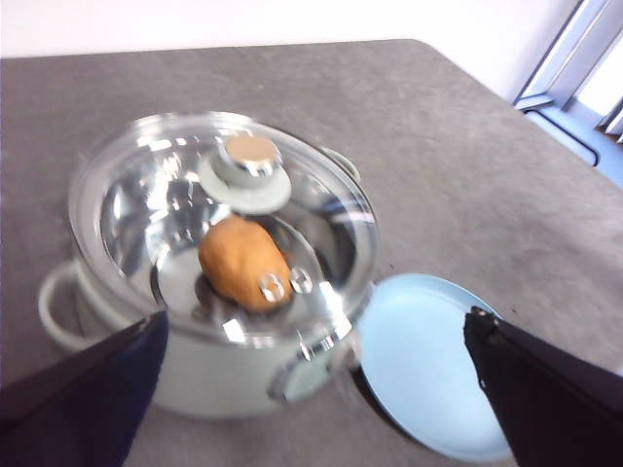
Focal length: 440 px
1. Order the spot at <357, 342> and the spot at <126, 67> by distance to the camera: which is closest?
That's the spot at <357, 342>.
2. How far would I have to move to get from the spot at <126, 67> to the orange-brown potato at <241, 261> in a straight line?
About 49.0cm apart.
3. What depth does the camera see the orange-brown potato at <241, 261> at?
36.4cm from the camera.
4. Give me the depth of the spot at <56, 128>.
Around 56.3cm.
5. Please tell me the depth of the spot at <29, 397> as seen from the camera.
Approximately 8.3cm.
